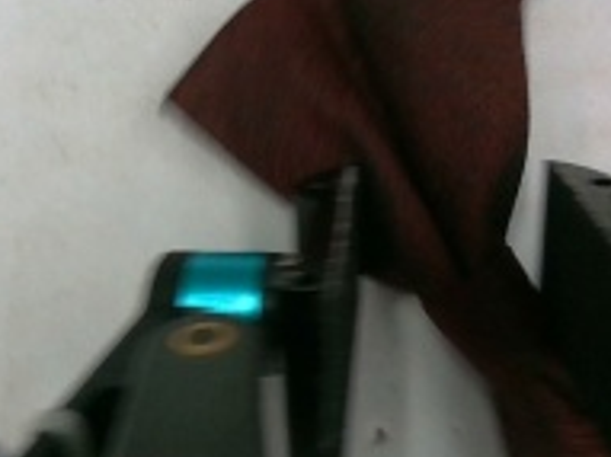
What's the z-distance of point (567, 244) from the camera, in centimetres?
8.2 centimetres
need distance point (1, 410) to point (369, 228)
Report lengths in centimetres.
6.3 centimetres
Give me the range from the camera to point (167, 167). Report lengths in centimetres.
11.6 centimetres
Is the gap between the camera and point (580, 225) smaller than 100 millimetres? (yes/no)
Yes
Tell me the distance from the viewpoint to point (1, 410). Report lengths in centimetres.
11.1 centimetres
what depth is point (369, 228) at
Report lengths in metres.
0.092 metres
